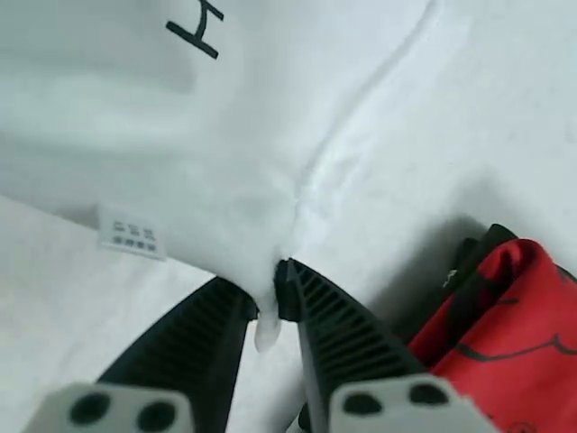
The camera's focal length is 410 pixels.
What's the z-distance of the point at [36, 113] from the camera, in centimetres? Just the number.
14.2
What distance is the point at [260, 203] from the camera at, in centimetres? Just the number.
16.3
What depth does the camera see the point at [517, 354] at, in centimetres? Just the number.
16.1
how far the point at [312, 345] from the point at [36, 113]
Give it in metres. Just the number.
0.125
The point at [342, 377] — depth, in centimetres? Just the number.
8.5
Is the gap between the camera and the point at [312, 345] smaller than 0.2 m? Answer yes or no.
yes
